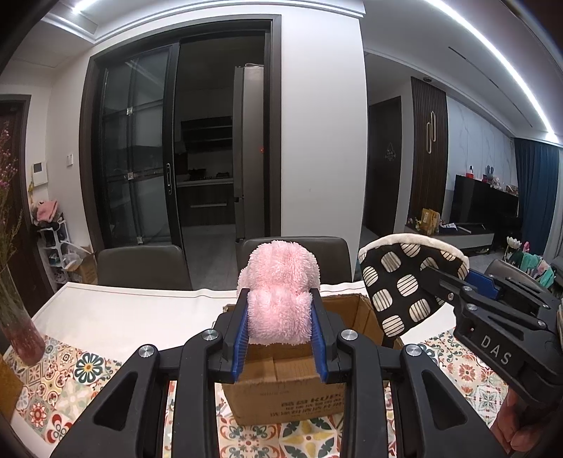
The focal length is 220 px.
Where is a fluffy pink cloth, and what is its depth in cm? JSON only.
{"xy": [278, 292], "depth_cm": 10.1}
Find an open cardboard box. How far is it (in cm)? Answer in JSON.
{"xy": [291, 391], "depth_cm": 20.2}
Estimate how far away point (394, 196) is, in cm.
263.2
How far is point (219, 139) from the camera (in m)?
3.095
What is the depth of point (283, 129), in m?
1.210
